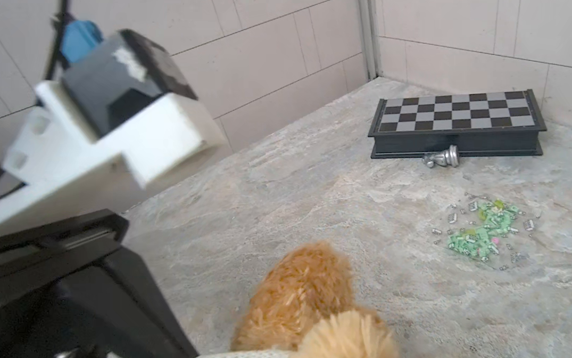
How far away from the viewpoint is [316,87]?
0.819m

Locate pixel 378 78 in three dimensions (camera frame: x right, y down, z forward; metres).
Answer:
(0.213, -0.210, 0.798)

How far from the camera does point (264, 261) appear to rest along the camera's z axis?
44.8 centimetres

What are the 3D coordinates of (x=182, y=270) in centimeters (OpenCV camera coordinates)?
(-12.4, 10.9, 48.0)

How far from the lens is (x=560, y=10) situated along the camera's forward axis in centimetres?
46.3

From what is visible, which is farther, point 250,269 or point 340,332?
point 250,269

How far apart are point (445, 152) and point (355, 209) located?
0.151 m

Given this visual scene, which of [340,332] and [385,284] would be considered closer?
[340,332]

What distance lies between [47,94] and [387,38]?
2.529 ft

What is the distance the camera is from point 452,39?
25.30 inches

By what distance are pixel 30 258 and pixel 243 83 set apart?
0.629 metres

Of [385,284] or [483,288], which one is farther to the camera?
[385,284]

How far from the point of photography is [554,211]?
36.9 cm

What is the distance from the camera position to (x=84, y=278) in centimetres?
15.0

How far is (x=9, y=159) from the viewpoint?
15.9 centimetres

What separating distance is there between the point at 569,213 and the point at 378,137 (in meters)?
0.275

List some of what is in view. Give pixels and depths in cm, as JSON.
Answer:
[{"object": "folded chessboard", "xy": [457, 120], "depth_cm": 50.6}]

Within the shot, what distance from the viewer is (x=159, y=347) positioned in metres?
0.151
